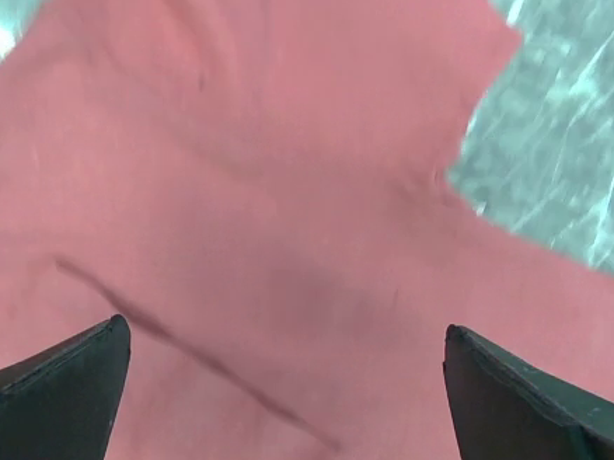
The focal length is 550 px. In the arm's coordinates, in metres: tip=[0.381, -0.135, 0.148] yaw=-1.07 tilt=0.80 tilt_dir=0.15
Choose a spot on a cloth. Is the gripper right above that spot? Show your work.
Cloth: pixel (206, 153)
Spot straight below the gripper: (207, 268)
Gap right in the picture ~ 0.000 m
Gap up in the picture ~ 0.056 m
Picture right, in the arm's axes = (cos(yaw), sin(yaw)) = (cos(-1.07), sin(-1.07)) = (0.480, -0.877)
Picture up, in the arm's axes = (-sin(yaw), cos(yaw)) = (0.877, 0.480)
Move = gap right * picture right + gap up * picture up = 0.000 * (0.480, -0.877) + 0.056 * (0.877, 0.480) = (0.049, 0.027) m
New position = tip + move = (0.381, -0.135) + (0.049, 0.027) = (0.430, -0.108) m
Length of the move = sqrt(0.049**2 + 0.027**2) = 0.056 m
Lined up (within 0.02 m)? 0.056 >= 0.02, so no
